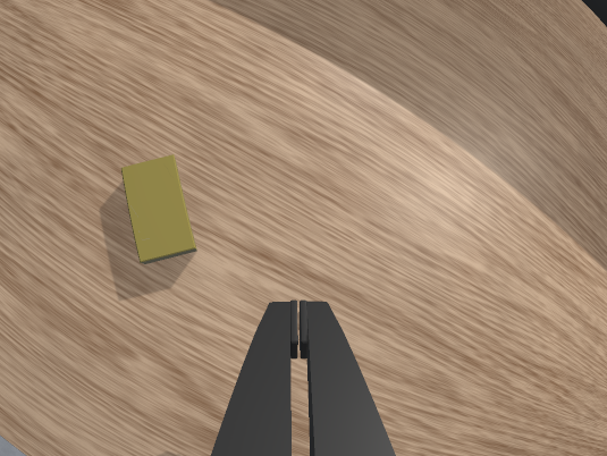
Question: Guess how far the block seen at [158, 210] is from the lens. Use centimeters.
Answer: 14.9

Question: Guess how far pixel [478, 14] is from the lens. Use centimeters.
Answer: 24.3

Question: Guess how far pixel [120, 36] is from the lens. Use centimeters.
Answer: 17.0

